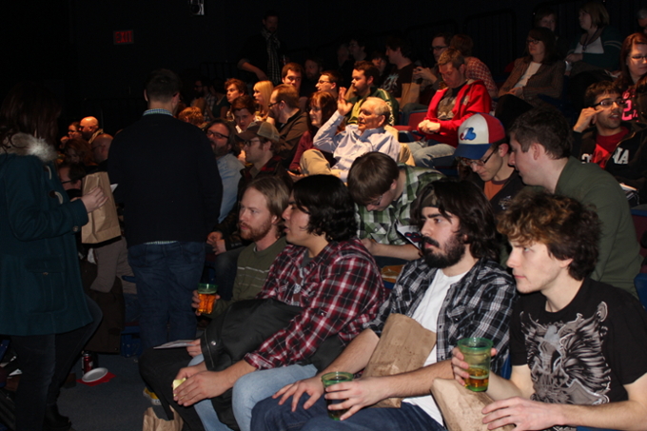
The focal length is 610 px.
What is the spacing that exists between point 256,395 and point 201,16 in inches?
451

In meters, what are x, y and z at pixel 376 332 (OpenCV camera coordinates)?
(0.21, 0.46, 2.40)

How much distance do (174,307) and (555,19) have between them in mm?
5227

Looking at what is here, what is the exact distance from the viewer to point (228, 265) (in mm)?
3840

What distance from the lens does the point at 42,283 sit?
2.86 meters

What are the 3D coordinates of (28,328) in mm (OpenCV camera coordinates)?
(-1378, 528, 2822)

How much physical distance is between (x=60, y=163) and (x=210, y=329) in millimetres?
3417

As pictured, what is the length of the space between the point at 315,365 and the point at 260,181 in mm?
1109

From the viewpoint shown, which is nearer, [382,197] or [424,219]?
[424,219]

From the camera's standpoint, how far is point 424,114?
610cm

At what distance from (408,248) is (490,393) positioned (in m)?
1.48

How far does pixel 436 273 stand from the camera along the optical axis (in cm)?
235

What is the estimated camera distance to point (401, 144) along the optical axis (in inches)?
189

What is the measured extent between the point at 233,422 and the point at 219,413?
8 cm

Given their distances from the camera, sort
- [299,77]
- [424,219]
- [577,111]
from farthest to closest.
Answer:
[299,77] > [577,111] > [424,219]

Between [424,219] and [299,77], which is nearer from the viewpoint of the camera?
[424,219]

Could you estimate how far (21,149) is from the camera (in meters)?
2.80

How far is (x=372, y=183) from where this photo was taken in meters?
3.30

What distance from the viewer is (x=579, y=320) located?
1.78 meters

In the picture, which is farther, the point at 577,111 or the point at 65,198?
the point at 577,111

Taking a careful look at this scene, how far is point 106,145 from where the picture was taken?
6.06 m

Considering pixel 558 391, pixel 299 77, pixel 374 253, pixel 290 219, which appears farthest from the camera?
pixel 299 77

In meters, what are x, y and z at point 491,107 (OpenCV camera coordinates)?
(1.46, -0.94, 5.25)
